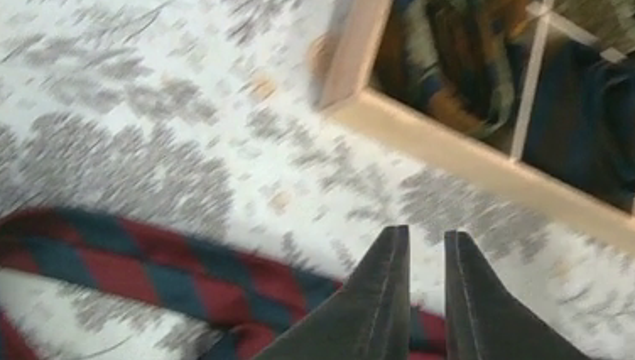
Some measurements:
Depth of the point at column 254, row 83 from the viewer? (Unit: cm) 42.7
What margin of depth does the point at column 328, row 10 have over the point at column 129, row 308? (Unit: cm) 6.9
How much distance separates the camera from the point at column 384, row 171? (Unit: cm) 45.2
Of the point at column 259, row 147 and the point at column 22, row 355, is the latter farther from the camera? Write 1 for yes and 0 for no. 0
Need depth of the point at column 151, row 191 from the camera. (Unit: cm) 39.7
Measure how far the point at column 384, row 171 and the point at column 22, row 355 are from each other. (Unit: cm) 21.5
